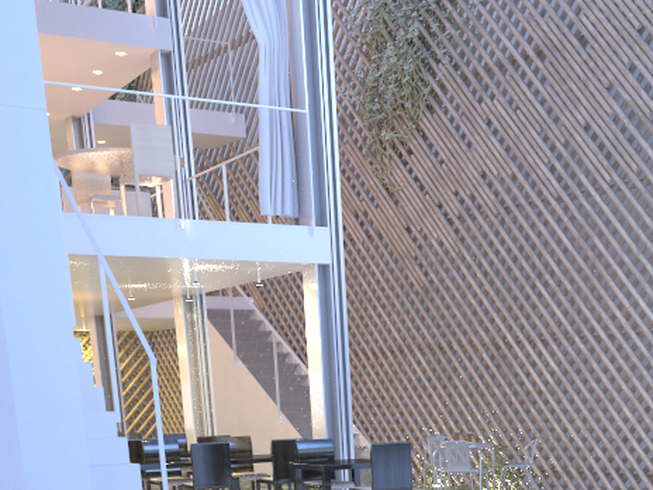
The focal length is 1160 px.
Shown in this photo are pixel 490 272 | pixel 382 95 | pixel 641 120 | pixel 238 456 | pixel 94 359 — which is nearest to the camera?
pixel 238 456

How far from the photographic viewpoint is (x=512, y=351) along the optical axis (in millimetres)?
9743

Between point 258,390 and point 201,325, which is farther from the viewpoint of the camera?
point 258,390

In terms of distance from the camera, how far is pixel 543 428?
7.29 metres

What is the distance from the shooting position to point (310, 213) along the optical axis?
6217 millimetres

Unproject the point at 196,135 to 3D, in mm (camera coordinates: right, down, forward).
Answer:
(-983, -741, 10318)

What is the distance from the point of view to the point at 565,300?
723 centimetres

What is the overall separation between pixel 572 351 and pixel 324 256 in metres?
1.80

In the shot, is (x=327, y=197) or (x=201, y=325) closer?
(x=327, y=197)

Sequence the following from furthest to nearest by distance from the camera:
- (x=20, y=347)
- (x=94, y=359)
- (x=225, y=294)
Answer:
(x=225, y=294) > (x=94, y=359) > (x=20, y=347)

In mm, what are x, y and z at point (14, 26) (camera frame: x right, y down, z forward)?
(-815, -513, 3730)

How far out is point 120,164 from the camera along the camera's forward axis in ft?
21.2

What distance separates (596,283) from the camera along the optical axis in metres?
7.02

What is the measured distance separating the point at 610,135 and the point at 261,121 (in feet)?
6.57

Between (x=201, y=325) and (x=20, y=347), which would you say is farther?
(x=201, y=325)

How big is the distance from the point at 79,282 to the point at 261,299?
10.9ft

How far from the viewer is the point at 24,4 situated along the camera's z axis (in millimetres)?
3750

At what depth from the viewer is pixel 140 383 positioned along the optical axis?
11721 millimetres

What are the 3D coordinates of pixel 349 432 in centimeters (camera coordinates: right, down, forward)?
(10, 89, 614)

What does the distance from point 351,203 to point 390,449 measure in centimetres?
422

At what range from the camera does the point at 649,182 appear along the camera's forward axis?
6896 millimetres

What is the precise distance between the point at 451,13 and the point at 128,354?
219 inches

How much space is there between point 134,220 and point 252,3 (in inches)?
46.8
